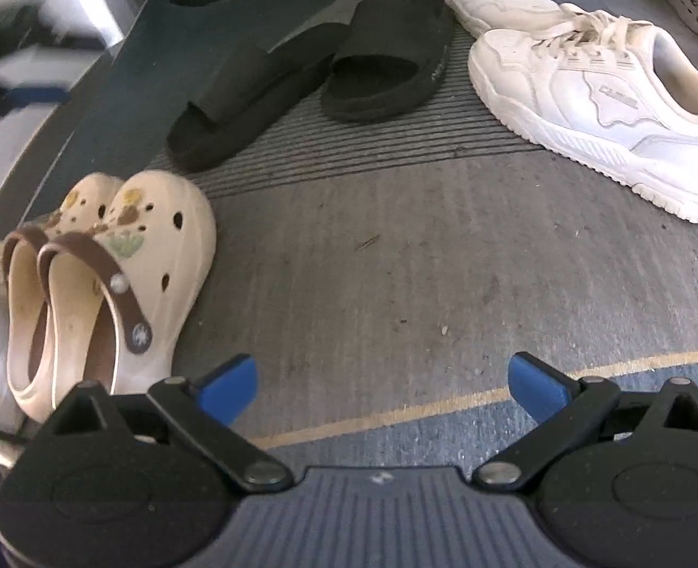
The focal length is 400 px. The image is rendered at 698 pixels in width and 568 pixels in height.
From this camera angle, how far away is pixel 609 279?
22.5cm

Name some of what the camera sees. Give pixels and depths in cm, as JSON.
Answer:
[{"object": "black slides", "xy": [393, 63], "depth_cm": 35.9}]

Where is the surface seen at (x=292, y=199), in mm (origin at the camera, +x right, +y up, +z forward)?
(-50, 73, 346)

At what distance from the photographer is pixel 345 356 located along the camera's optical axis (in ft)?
0.833

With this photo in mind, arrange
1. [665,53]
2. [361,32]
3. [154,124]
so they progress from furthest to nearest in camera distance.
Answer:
1. [154,124]
2. [361,32]
3. [665,53]

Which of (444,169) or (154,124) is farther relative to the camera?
(154,124)

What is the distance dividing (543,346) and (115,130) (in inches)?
27.32

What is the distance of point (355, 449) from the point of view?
221 millimetres

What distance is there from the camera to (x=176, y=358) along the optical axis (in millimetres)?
289

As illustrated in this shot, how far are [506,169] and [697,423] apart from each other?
276mm

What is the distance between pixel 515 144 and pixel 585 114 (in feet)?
0.251

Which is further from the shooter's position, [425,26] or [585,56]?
[425,26]

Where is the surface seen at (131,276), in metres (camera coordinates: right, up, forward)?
(-0.151, 0.004, 0.250)

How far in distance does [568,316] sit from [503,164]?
0.471ft

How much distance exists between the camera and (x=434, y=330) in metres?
0.245

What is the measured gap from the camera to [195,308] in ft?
1.011

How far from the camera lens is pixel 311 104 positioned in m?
0.417

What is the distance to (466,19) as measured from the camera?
418 millimetres
